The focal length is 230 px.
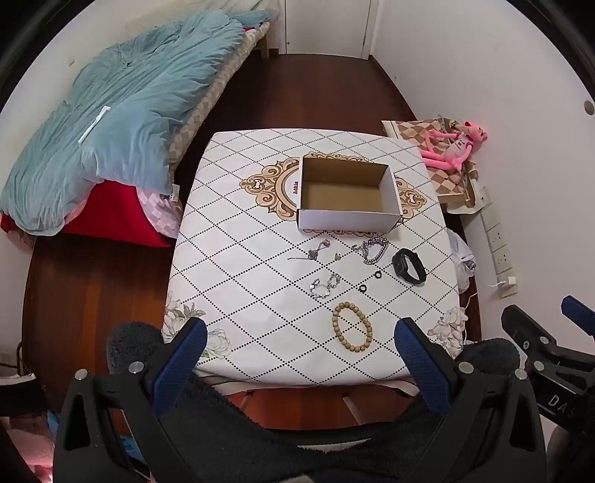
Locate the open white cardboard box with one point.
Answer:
(348,193)

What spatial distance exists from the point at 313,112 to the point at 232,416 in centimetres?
149.3

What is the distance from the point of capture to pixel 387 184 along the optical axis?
0.410 metres

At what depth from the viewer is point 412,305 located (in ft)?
1.213

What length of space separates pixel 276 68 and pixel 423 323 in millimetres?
2148

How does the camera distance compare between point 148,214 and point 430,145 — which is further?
point 430,145

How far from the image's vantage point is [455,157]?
71.1 centimetres

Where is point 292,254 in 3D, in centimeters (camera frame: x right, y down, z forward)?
(-1.1, 0.4, 40.4)

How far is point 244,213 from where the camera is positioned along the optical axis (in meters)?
0.435

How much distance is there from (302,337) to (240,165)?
387 mm

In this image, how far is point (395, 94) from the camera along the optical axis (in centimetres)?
133.6

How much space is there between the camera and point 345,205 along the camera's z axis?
44.1 cm

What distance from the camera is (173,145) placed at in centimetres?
52.4

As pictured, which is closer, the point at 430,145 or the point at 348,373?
the point at 348,373

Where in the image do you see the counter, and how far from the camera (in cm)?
(231, 297), 37.3 cm

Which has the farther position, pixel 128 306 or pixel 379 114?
pixel 379 114

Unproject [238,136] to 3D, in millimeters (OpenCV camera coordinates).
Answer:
(-157, -299, 523)

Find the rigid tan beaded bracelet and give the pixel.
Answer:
[351, 327]

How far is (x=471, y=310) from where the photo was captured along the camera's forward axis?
2.406 ft

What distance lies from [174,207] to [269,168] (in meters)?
0.285
